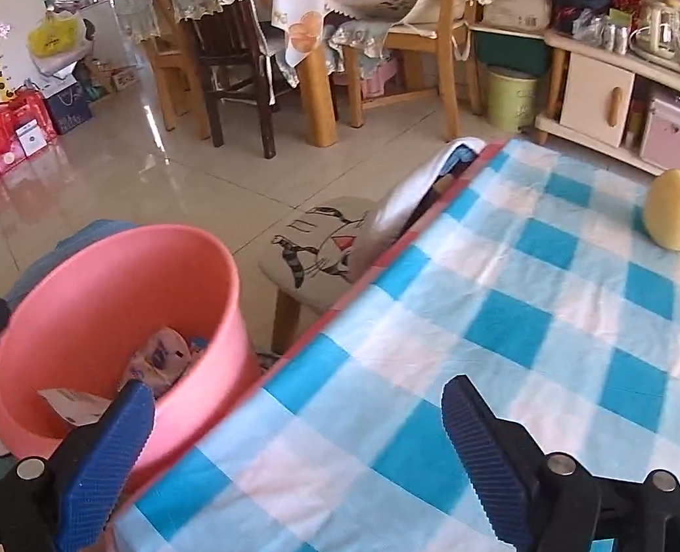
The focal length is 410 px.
**Estimate the distance from the camera to the checked tablecloth at <529, 333>. [cm]**
27.3

**i need the depth for the surface at <337, 48>
[cm]**
135.3

**Is the cat cushion at <319, 247> less than 30 cm from the camera? Answer yes or no.**
no

**Pick the farther one: the surface at <595, 417> or the surface at <154, 35>.**
surface at <154, 35>

**Please report the distance between the lens and the surface at <127, 460>. [cm]**
8.4

**what is distance of the surface at <57, 0> to the camera
[cm]**
203.8

**I need to know which of the surface at <551, 426> and the surface at <395, 225> is farther from the camera.**
surface at <395, 225>

